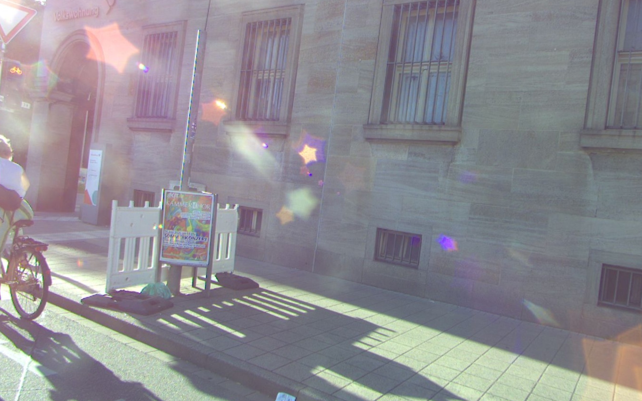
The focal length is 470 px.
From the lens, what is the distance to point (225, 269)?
23.2 feet

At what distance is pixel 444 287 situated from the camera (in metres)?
6.96

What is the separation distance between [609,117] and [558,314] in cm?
262

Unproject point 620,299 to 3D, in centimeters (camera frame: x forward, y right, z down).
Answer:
(577, 387, 123)

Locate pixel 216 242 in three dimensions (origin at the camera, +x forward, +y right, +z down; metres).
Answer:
(6.31, -1.37, 0.53)

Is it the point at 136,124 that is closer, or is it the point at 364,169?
the point at 364,169

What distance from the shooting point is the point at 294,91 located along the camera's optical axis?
29.4ft

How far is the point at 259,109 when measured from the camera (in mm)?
9395

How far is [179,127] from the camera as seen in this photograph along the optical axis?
10.8 m

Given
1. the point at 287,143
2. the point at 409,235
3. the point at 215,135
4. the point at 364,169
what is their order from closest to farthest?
the point at 409,235, the point at 364,169, the point at 287,143, the point at 215,135

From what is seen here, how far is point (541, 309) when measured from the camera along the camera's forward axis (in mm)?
6147

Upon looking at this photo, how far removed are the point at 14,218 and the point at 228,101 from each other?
18.3ft

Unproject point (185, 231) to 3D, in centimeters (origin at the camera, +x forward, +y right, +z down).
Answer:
(590, -166, 37)

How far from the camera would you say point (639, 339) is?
17.9ft

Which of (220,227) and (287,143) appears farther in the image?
(287,143)

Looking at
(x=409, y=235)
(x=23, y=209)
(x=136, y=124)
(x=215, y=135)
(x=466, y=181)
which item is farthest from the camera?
(x=136, y=124)

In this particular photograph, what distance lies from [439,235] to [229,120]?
501cm

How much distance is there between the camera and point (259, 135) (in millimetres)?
9274

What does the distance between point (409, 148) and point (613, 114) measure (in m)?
2.89

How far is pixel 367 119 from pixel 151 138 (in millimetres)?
5833

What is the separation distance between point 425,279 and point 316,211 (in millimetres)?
2347

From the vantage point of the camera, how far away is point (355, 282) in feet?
25.8

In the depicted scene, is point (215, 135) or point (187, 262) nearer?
point (187, 262)
